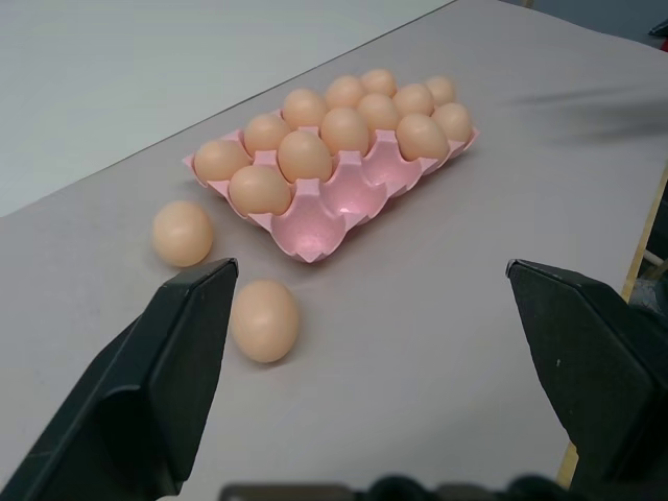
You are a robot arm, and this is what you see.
Q: Let me know whether the surface at x=179, y=334 is farther from the camera than 1.5 in.
A: yep
Q: How much farther off is the surface at x=36, y=233 than the surface at x=278, y=443?
A: About 3.0 in further away.
Q: What's the camera's distance to the surface at x=548, y=113?
A: It's 17.6 in away.
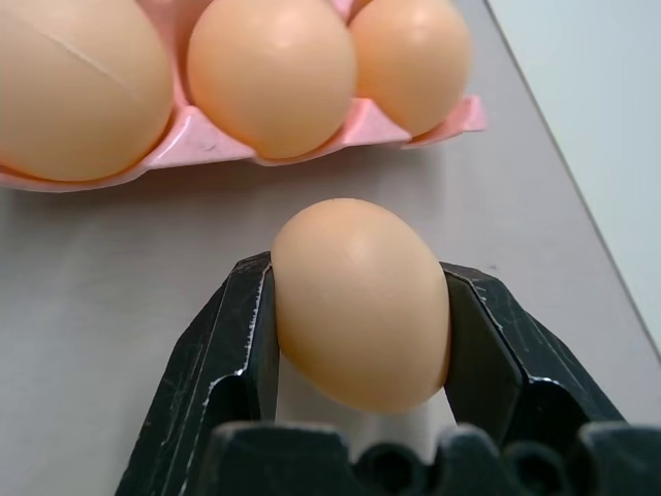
Q: Let me know whether the surface at x=40, y=423 is farther from the camera than 2 in.
A: yep
Q: How much farther off is the surface at x=564, y=143 than the surface at x=265, y=87?
A: About 4.9 in further away.
Q: What's the camera's distance to the surface at x=108, y=67?
A: It's 2.7 in away.
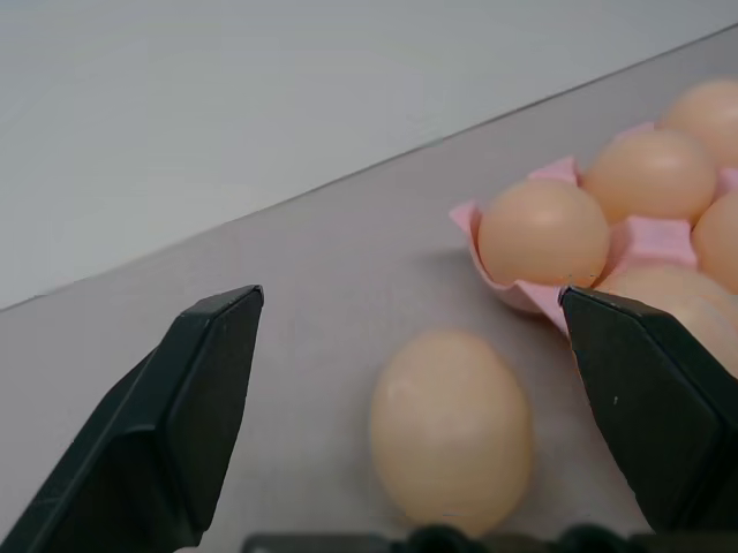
Q: Let me know whether the surface at x=471, y=133 is farther from the camera than 20 in.
A: nope
Q: How much farther off is the surface at x=619, y=301 than the surface at x=115, y=425?
A: About 1.1 in further away.
Q: What's the camera's distance to the surface at x=652, y=318?
A: It's 3.0 in away.
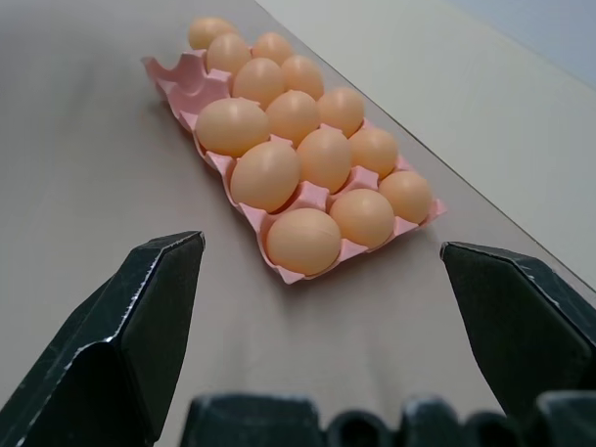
Q: Let me know whether the surface at x=271, y=161 is farther from the camera than 20 in.
A: nope
Q: How much farther off is the surface at x=468, y=184 than the surface at x=350, y=138?
A: About 2.1 in further away.
Q: What's the camera's distance to the surface at x=197, y=118?
A: It's 11.1 in away.
